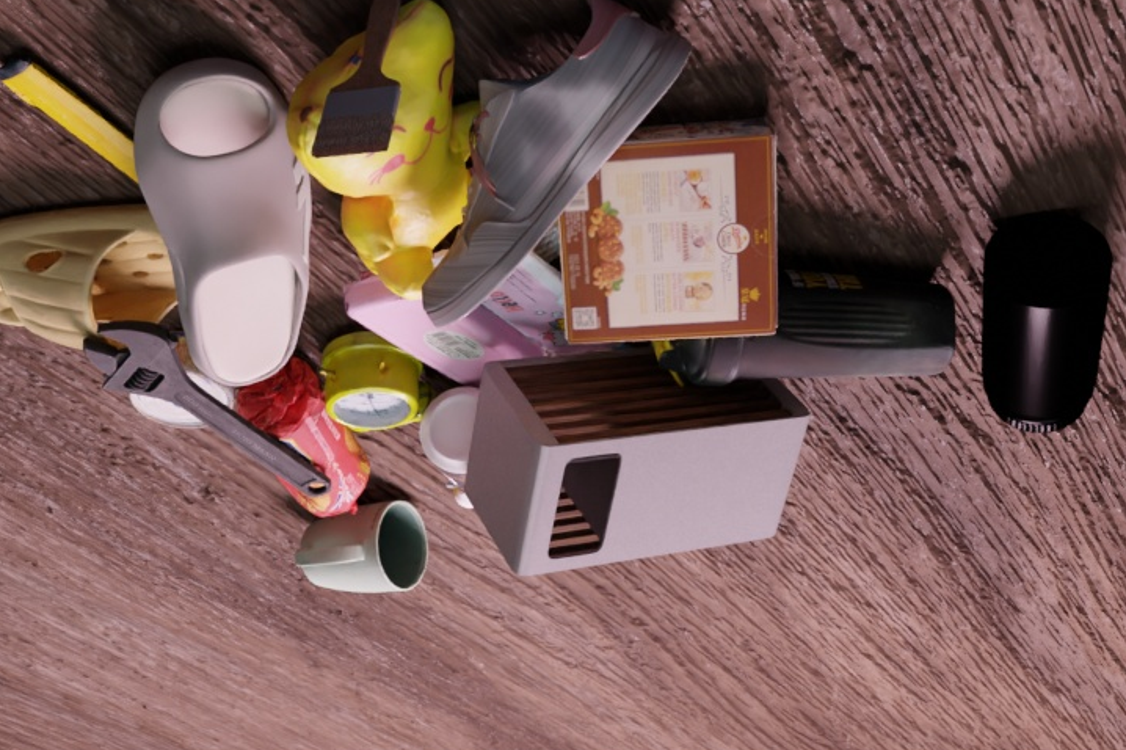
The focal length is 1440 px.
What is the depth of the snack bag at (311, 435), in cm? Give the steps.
Edges: (269, 378), (350, 512)
Actual span parallel to the image plane ≈ 13.2 cm
Span in the image = √((350 − 269)² + (512 − 378)²) = 157 px
Distance from the camera = focal length × actual span ÷ span in the image = 1440 × 13.2 ÷ 157 = 121.1 cm
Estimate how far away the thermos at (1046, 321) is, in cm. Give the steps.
Edges: (1044, 211), (1044, 432)
Actual span parallel to the image plane ≈ 16.8 cm
Span in the image = 432 − 211 = 221 px
Distance from the camera = focal length × actual span ÷ span in the image = 1440 × 16.8 ÷ 221 = 109.5 cm
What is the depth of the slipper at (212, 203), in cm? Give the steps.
Edges: (187, 62), (278, 371)
Actual span parallel to the image plane ≈ 21.5 cm
Span in the image = √((278 − 187)² + (371 − 62)²) = 322 px
Distance from the camera = focal length × actual span ÷ span in the image = 1440 × 21.5 ÷ 322 = 96.1 cm
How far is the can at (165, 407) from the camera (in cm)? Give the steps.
Edges: (177, 346), (234, 404)
Actual span parallel to the image plane ≈ 6.6 cm
Span in the image = √((234 − 177)² + (404 − 346)²) = 81 px
Distance from the camera = focal length × actual span ÷ span in the image = 1440 × 6.6 ÷ 81 = 117.3 cm
